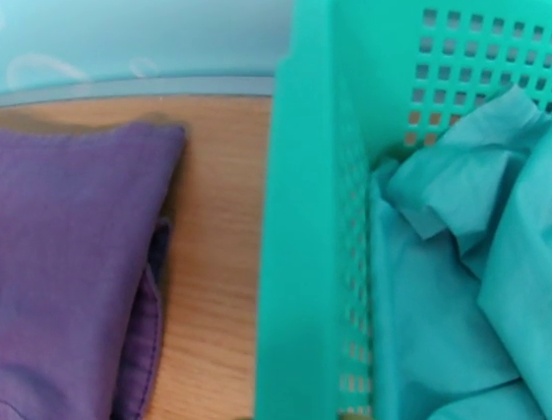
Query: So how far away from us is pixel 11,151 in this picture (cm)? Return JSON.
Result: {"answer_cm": 27.6}
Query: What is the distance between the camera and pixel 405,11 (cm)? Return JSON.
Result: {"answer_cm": 15.2}
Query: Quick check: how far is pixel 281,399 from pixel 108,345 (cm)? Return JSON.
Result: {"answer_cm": 14.6}
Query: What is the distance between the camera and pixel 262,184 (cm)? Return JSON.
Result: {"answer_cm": 25.8}
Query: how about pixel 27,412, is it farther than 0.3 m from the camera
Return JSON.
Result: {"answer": false}
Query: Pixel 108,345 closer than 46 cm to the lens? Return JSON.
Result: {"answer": true}
